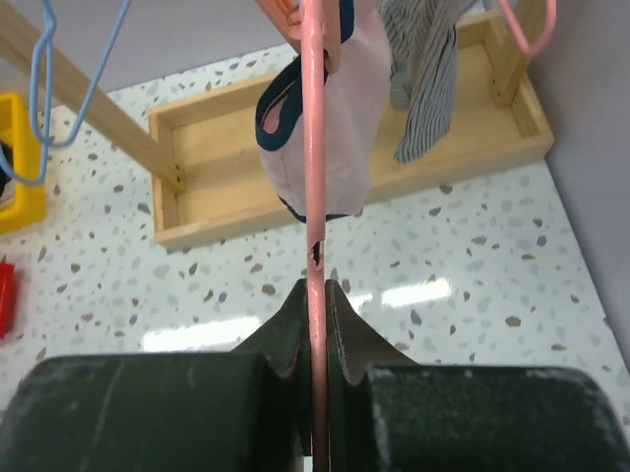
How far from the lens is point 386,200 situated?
0.58 m

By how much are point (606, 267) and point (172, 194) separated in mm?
618

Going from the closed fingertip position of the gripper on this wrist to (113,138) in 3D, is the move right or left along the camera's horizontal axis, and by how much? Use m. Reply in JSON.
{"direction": "left", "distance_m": 0.257}

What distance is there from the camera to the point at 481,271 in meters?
0.53

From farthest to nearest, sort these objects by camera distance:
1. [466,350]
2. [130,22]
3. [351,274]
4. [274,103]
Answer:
[130,22], [351,274], [466,350], [274,103]

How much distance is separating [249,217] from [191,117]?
0.771ft

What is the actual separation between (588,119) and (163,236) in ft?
1.87

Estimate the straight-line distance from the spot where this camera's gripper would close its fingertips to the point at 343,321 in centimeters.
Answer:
5.1

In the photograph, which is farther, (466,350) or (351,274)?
(351,274)

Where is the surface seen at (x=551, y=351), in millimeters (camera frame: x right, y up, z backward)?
(289, -138, -483)

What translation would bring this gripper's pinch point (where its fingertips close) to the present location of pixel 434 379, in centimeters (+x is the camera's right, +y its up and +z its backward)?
(1.1, 0.6, 11.7)

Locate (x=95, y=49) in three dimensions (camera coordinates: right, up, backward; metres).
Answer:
(-0.380, 0.323, -0.641)

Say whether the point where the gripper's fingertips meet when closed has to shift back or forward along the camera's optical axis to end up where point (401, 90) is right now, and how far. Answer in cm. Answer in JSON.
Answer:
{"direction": "forward", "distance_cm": 35.5}

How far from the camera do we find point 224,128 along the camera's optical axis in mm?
652

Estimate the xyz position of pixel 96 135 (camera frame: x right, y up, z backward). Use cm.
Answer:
(-41.4, 19.6, -70.2)

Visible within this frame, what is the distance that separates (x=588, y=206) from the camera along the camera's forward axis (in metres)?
0.49

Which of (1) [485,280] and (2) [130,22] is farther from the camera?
(2) [130,22]

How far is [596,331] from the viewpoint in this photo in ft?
1.58

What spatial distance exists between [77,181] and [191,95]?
0.830ft

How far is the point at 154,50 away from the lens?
66.3 cm

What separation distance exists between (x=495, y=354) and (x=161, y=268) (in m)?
0.50

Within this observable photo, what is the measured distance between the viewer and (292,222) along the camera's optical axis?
1.922 ft

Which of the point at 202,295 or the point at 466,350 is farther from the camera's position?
the point at 202,295

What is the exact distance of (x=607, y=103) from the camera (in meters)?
0.41

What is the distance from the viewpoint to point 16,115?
66.8 cm

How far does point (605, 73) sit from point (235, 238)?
507mm

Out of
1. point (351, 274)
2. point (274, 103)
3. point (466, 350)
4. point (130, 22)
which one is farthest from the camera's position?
point (130, 22)
